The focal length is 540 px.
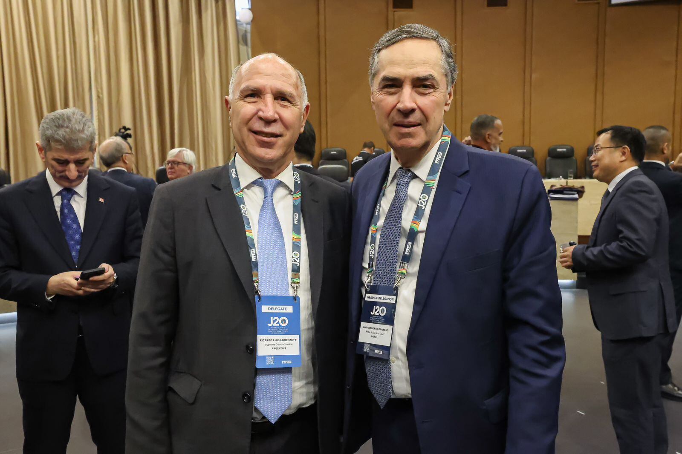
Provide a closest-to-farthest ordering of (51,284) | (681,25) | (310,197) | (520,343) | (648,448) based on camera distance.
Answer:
1. (520,343)
2. (310,197)
3. (51,284)
4. (648,448)
5. (681,25)

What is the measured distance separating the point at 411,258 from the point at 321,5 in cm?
985

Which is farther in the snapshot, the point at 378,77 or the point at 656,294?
the point at 656,294

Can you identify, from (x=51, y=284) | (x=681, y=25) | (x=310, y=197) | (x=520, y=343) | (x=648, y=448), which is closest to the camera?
(x=520, y=343)

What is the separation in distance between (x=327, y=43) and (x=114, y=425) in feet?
30.2

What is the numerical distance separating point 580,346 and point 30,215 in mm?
4561

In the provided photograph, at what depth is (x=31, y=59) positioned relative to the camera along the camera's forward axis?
7.54 meters

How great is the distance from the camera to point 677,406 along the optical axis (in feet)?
12.4

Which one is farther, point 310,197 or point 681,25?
point 681,25

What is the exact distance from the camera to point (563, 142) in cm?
1077

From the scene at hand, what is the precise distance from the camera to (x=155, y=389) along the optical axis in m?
1.44

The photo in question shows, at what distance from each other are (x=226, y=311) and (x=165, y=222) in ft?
0.97

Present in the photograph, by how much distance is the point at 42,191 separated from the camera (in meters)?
2.32

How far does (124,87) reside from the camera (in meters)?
8.35

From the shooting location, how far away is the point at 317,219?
1.58 metres

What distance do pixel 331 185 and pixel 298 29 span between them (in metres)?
9.43

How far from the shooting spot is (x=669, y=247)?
3.95 metres

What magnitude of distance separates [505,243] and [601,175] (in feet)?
6.83

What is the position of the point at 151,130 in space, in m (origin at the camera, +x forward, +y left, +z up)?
(8.68, 3.05, 1.57)

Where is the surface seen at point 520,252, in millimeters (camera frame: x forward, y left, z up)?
(1374, -458, -66)

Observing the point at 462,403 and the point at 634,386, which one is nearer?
the point at 462,403

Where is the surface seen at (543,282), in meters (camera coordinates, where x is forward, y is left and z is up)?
(1.35, -0.51, -0.14)

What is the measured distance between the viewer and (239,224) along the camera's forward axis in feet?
4.87
